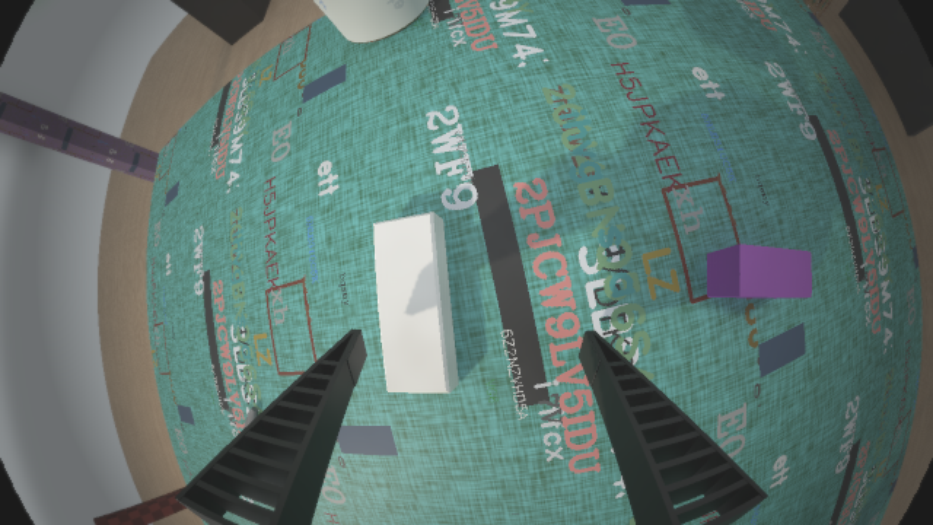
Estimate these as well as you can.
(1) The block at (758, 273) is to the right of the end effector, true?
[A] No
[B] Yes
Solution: B
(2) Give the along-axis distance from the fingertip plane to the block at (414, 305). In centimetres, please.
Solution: 2.1 cm
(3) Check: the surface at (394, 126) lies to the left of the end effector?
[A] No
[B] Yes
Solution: B
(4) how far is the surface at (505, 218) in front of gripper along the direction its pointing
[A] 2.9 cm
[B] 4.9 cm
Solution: B
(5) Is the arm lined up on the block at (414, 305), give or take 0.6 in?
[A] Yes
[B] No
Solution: B
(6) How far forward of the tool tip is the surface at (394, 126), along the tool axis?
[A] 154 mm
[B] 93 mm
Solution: B
